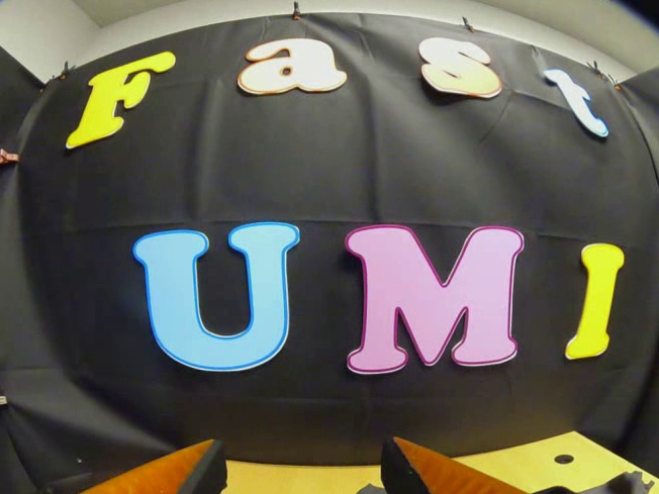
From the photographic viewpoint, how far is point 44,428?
0.43m

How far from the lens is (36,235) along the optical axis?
56.8 cm

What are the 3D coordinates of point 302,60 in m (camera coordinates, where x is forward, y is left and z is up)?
(0.637, 0.049, 0.501)

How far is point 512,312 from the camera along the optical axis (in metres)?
0.57

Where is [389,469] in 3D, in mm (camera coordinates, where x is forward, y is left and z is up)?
(113, -31, -113)

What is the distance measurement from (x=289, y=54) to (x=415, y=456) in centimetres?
83.3

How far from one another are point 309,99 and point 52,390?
0.99 m

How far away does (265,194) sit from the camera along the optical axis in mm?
594

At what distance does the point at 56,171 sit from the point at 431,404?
3.546ft

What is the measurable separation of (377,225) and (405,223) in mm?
54

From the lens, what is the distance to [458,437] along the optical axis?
57.5cm

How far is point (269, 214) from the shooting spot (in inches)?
23.19

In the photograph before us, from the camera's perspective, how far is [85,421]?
521 mm

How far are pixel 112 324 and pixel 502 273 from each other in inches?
32.40

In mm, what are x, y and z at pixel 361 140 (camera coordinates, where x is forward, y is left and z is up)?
(610, -65, 240)

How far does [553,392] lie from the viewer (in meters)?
0.57

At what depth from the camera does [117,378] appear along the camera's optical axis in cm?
56.3

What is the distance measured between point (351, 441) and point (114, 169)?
34.39 inches
